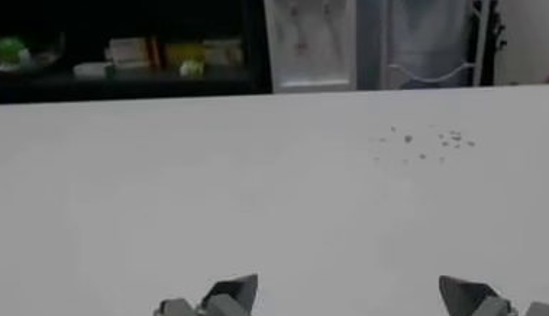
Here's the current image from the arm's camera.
Question: What's the distance from my viewpoint to the surface at 193,26 in mm? Format: JSON
Answer: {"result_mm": 2005}

Question: Tell me the distance from the viewpoint to the surface at 158,39. In mm, please. Format: JSON
Answer: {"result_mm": 2031}

Question: If I'm looking through this camera, how far away is the surface at 371,145 in mm? Format: JSON
Answer: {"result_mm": 531}

Question: Work out how far the surface at 329,297 is from the camera's viewpoint. In mm, please. Format: JSON
Answer: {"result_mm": 335}

Question: how much further is the surface at 516,155 than the surface at 313,247 from the cam
In mm, please. Format: JSON
Answer: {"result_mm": 93}

Question: Could you tell me how far apart the surface at 193,26 and the surface at 186,287 really are in mm? Format: JSON
Answer: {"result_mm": 1777}

Question: How far is the surface at 186,287 from me, looking through this camera in mm? Format: JSON
Answer: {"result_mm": 361}

Question: How far apart are the surface at 371,145 and the surface at 313,247 in real space, point to point in mm? Format: JSON
Answer: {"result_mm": 185}

